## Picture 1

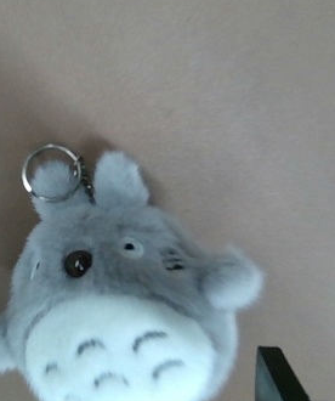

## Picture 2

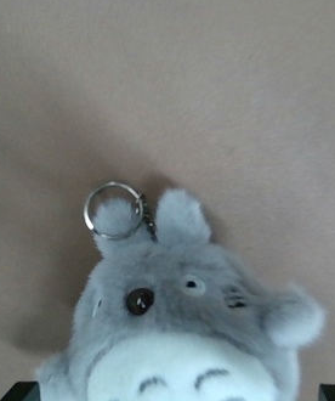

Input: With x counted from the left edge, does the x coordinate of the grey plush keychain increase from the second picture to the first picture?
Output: no
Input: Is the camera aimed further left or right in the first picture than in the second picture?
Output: right
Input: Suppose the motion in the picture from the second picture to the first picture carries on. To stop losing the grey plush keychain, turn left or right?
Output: left
